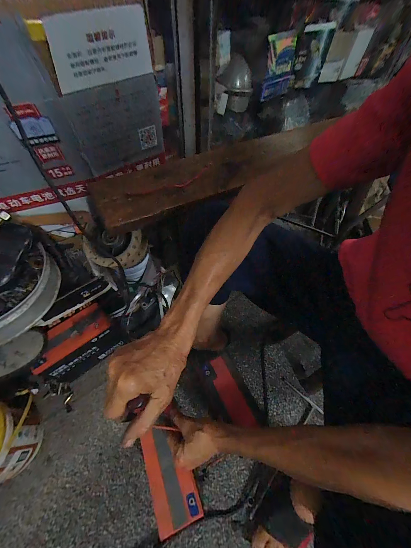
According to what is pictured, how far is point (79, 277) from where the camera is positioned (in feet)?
1.86

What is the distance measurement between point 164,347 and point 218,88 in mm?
813

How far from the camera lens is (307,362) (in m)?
0.67

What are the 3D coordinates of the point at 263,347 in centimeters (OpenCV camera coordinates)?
(18.6, 23.3, 69.3)

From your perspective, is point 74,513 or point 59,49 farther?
point 74,513

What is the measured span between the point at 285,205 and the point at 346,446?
11.60 inches

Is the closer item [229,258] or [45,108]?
[229,258]

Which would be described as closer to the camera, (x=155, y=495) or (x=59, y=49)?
(x=59, y=49)

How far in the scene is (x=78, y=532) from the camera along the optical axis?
0.46 metres

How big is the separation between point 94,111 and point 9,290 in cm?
38.5

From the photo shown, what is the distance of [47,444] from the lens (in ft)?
1.75

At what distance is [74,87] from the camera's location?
0.38m

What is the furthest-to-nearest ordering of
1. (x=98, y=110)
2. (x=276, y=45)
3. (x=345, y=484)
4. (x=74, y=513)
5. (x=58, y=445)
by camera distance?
(x=276, y=45) > (x=58, y=445) > (x=74, y=513) > (x=98, y=110) > (x=345, y=484)

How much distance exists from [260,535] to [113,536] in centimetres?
30.9

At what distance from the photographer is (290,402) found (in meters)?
0.61

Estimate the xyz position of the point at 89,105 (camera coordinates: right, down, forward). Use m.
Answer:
(-0.220, -0.320, 0.413)

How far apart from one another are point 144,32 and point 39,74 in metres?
0.20

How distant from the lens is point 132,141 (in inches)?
20.13

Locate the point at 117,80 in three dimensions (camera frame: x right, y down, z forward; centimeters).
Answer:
(-16.6, -36.4, 40.8)

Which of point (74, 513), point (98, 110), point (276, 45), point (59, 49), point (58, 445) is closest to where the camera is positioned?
point (59, 49)

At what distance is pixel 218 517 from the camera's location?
0.48 metres

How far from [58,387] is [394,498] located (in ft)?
2.34

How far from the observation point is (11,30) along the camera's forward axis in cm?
30.1
